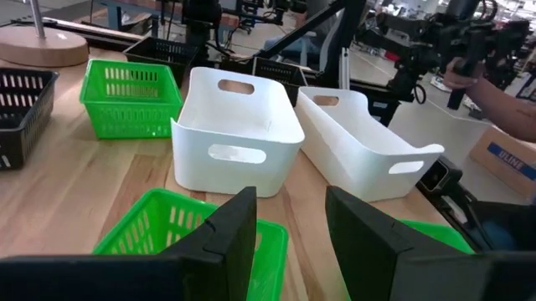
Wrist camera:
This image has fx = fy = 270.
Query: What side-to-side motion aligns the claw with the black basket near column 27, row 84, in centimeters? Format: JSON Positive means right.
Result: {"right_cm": -31.5}
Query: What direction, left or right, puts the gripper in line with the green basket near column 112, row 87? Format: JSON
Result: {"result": "left"}
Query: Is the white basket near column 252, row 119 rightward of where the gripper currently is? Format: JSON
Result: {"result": false}
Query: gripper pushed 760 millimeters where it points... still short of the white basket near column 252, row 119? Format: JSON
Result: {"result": false}
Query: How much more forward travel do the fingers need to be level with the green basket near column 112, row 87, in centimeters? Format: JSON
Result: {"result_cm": 34.4}
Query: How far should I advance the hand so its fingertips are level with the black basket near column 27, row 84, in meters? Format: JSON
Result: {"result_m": 0.247}
